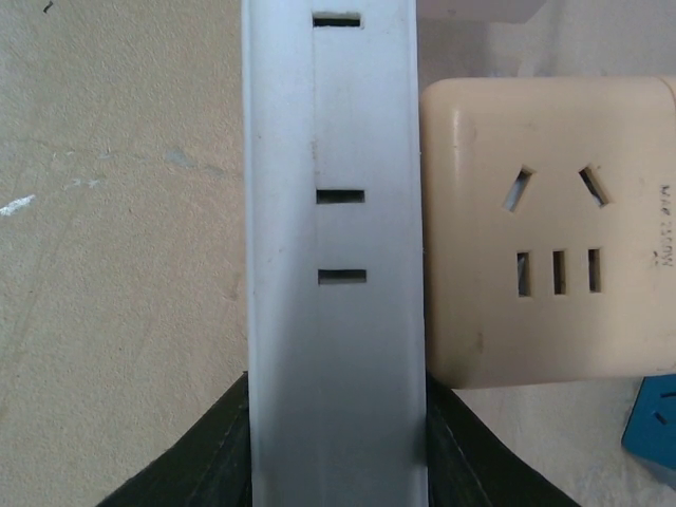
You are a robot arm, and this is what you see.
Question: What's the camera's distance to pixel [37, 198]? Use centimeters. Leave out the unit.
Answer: 11.3

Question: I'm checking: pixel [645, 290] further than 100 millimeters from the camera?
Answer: No.

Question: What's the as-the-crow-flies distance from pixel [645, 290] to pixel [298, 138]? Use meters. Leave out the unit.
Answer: 0.066

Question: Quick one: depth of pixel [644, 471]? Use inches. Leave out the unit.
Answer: 9.1

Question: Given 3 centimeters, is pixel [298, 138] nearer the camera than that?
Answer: No.

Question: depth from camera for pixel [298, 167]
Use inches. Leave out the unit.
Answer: 2.6

